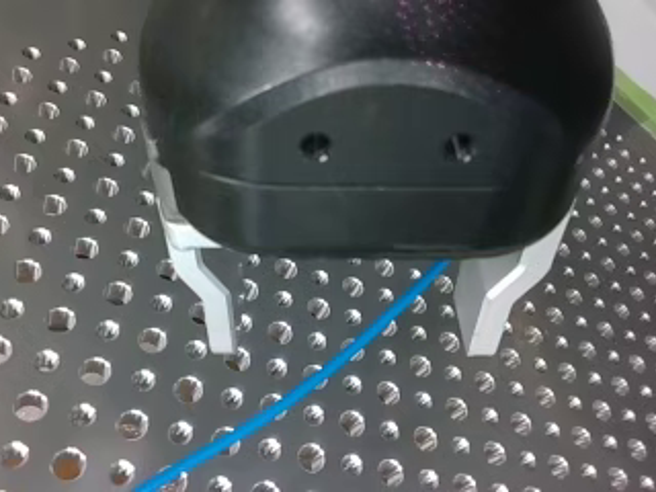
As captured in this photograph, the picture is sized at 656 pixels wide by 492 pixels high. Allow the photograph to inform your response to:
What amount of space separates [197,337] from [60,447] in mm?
52

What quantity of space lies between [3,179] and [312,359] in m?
0.119

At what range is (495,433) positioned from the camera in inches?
8.88

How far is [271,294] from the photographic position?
222mm

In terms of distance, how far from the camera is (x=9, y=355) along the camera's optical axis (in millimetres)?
177

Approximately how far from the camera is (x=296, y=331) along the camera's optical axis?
0.713 feet

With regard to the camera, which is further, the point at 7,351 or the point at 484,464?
the point at 484,464

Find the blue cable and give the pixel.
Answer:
[310,382]

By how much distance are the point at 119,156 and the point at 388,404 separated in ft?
0.433

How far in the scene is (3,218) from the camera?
19.8 cm

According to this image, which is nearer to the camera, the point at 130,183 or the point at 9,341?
the point at 9,341

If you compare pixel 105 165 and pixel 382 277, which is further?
pixel 382 277

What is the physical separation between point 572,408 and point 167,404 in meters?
0.160

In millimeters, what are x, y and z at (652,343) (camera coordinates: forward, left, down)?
(291, -149, 45)

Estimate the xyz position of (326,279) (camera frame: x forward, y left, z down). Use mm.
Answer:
(235, 0, 13)

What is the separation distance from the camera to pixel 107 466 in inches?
6.74

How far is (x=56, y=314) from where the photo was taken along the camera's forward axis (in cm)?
18.9

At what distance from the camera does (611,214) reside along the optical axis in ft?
1.078
